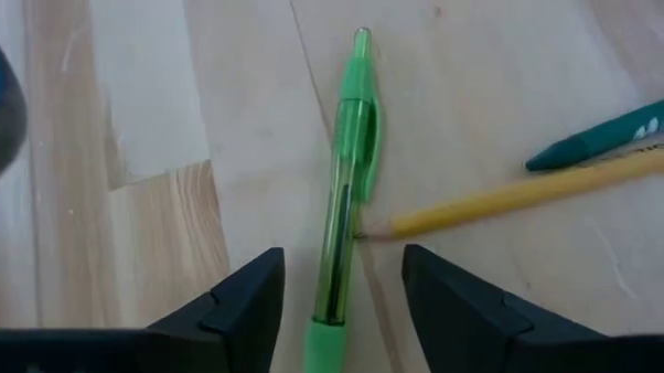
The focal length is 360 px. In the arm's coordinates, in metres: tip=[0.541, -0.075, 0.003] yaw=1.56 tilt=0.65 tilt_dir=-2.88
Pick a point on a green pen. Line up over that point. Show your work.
Green pen: pixel (343, 189)
Spot straight below the gripper: (346, 264)
Offset right in the image ≈ 0.001 m
Offset up in the image ≈ 0.023 m
Image right, in the arm's axes = (cos(yaw), sin(yaw)) = (cos(1.56), sin(1.56)) = (0.011, 1.000)
Image up, in the arm's axes = (-sin(yaw), cos(yaw)) = (-1.000, 0.011)
Move = offset right × image right + offset up × image up = 0.001 × (0.011, 1.000) + 0.023 × (-1.000, 0.011) = (-0.023, 0.001) m
Goal = tip + move = (0.541, -0.075) + (-0.023, 0.001) = (0.518, -0.074) m
Length of the move = √((-0.023)² + 0.001²) = 0.023 m
Lined up already (within 0.02 m)? 0.023 ≥ 0.02, so no
